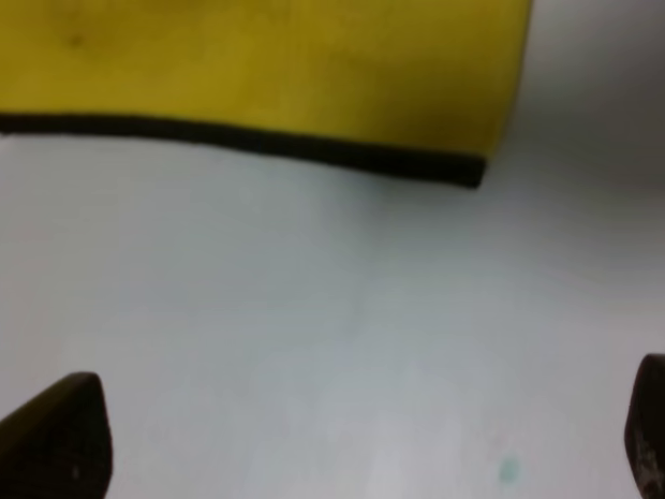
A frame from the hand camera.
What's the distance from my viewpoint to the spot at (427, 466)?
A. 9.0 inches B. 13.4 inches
A
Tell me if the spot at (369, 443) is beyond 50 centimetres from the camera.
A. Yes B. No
B
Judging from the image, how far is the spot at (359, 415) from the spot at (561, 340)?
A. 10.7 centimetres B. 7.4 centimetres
B
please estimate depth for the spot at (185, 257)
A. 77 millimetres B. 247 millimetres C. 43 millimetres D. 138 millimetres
B
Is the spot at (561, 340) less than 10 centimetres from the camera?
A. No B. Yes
A
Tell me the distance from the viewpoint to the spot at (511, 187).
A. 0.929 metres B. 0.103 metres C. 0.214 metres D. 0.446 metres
C
